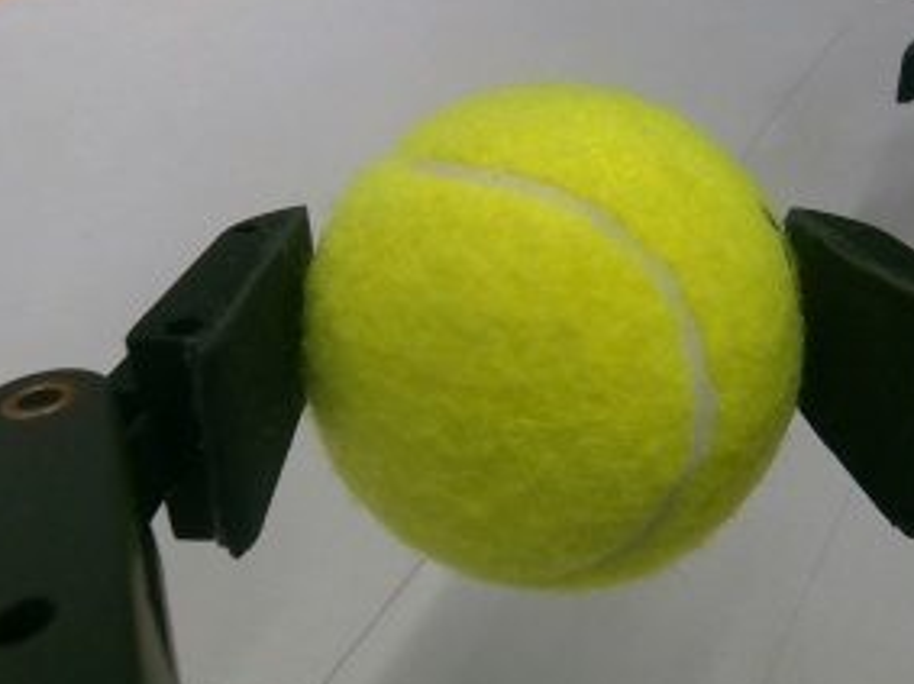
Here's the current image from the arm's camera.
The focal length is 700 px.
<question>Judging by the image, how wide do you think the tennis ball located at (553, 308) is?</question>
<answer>approximately 2.6 inches</answer>
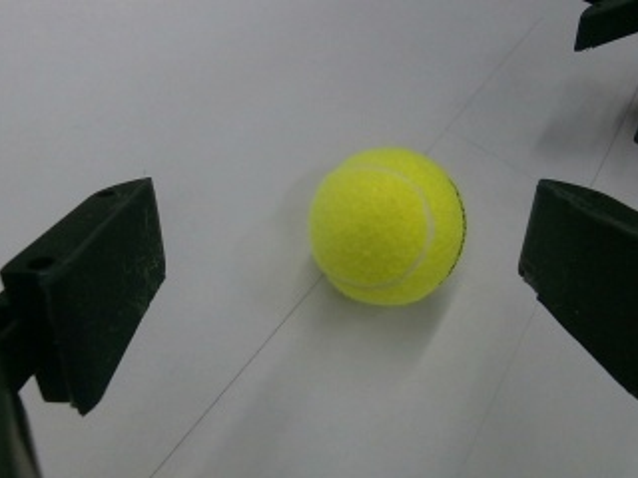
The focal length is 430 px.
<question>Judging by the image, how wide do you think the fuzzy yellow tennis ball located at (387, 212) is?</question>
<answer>approximately 2.4 inches</answer>
